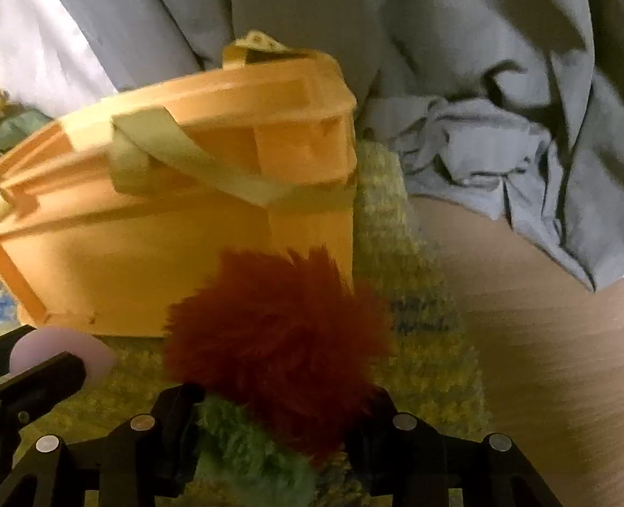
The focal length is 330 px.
The photo places the basket seen at [159, 234] at a depth of 6.4 inches.
Measured from the camera, the spot at [67, 272] is 7.2 inches away.
The camera is separated from the spot at [450, 421] by 6.2 inches.
Judging by eye, the spot at [95, 187] is 5.3 inches from the camera.
From the basket seen at [159, 234] to the spot at [67, 272] it is 3.6 inches.
From where the picture was taken, the spot at [283, 447] is about 2.5 inches away.
